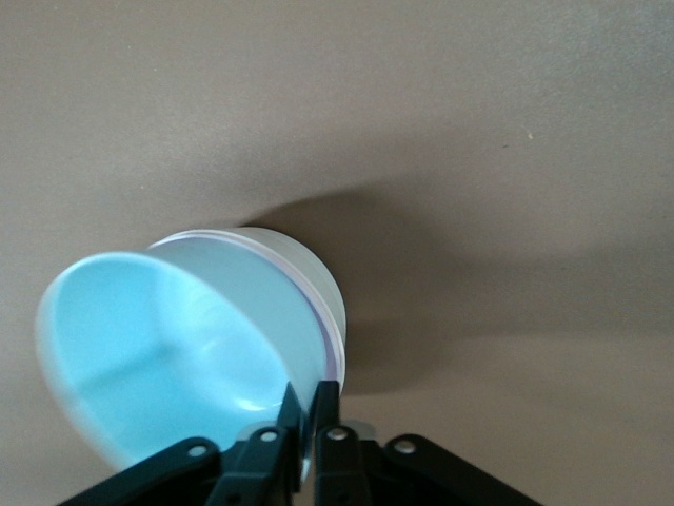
Q: Depth reading at pixel (478, 483)?
A: 9.4 cm
Q: Would you say pixel (607, 235) or pixel (419, 290) is farther from the camera?
A: pixel (419, 290)
Q: Would the blue bowl at (158, 348) be more than 13 cm from the camera in this shot?
A: yes
Q: What is the distance between the camera and pixel (393, 122)?
A: 19.2 cm
Q: What depth would a depth sensor at the camera report for pixel (277, 333)?
A: 14.4 cm
Q: What's farther from the viewpoint: pixel (435, 363) or pixel (435, 449)?
A: pixel (435, 363)
Q: How distant is pixel (393, 122) from the blue bowl at (158, 348)?
A: 15.2 cm
Q: Can you estimate how far pixel (435, 449) is from pixel (277, 333)?
A: 6.4 cm
